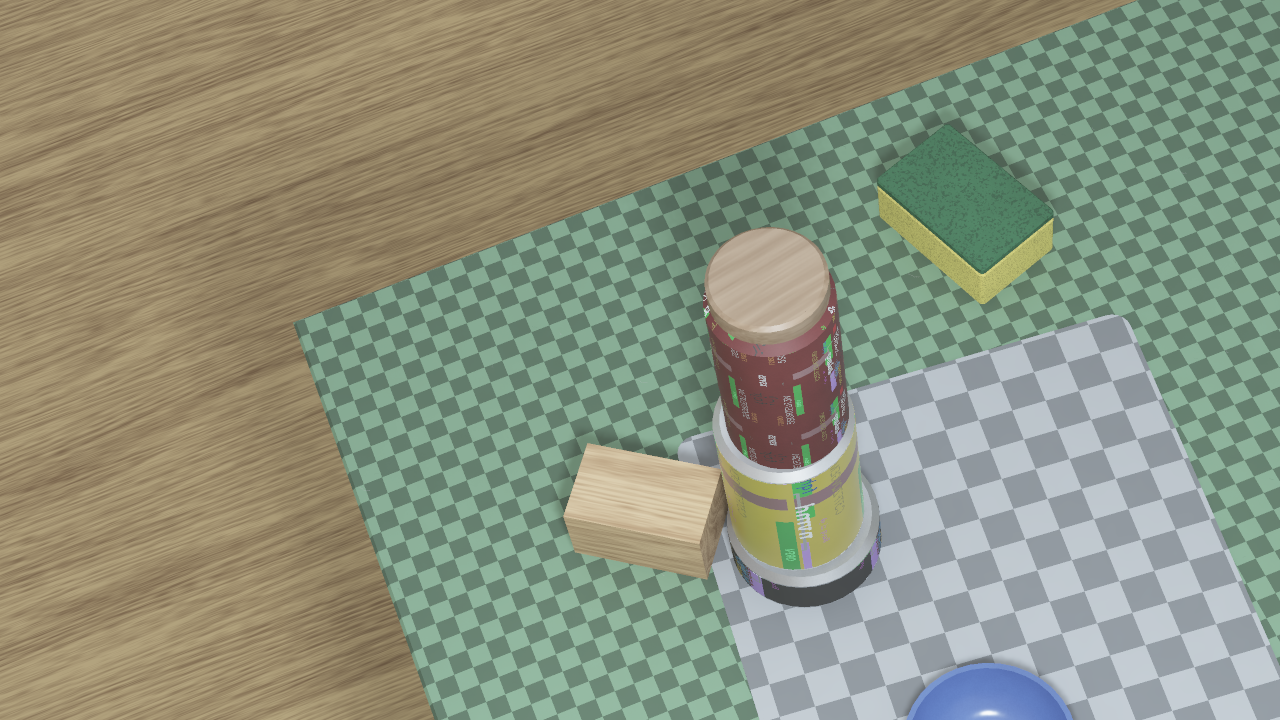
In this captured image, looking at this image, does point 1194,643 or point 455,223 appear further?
point 455,223

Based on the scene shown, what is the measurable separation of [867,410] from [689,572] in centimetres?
14.5

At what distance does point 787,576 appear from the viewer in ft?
4.494

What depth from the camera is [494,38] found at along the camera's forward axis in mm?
2425

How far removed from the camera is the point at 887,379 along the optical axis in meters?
1.465

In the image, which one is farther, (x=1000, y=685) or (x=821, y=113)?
(x=821, y=113)

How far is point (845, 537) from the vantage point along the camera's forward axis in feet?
4.450

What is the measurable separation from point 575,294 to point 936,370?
226 millimetres

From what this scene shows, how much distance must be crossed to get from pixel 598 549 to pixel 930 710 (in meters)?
0.212

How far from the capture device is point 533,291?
1529 millimetres

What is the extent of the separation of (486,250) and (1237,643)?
1.677ft

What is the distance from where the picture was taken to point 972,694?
134.5 centimetres

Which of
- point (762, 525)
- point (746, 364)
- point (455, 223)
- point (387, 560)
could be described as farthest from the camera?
point (455, 223)

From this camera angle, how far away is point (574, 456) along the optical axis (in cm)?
146.6

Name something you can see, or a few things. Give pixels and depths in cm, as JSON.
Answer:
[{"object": "block", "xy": [647, 511], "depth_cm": 138.9}]

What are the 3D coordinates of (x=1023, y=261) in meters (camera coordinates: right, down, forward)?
(0.227, -0.058, 1.479)

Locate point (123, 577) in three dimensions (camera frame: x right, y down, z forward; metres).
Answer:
(-0.448, 0.189, 2.172)

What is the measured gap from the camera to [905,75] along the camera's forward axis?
2342 millimetres
